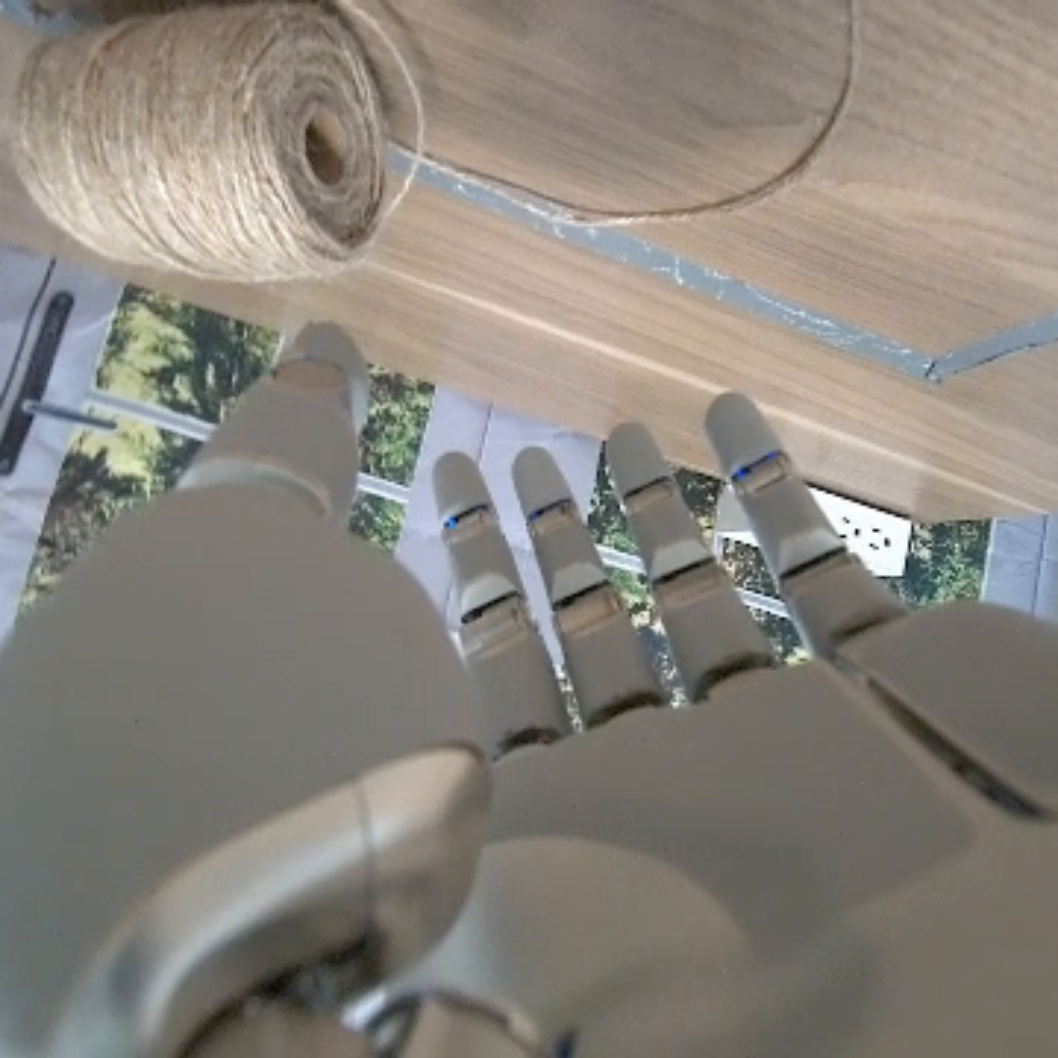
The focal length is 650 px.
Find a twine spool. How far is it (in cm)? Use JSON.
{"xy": [201, 127], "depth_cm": 18.0}
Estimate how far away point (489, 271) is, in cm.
32.9
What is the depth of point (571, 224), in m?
0.27
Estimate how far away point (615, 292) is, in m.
0.32
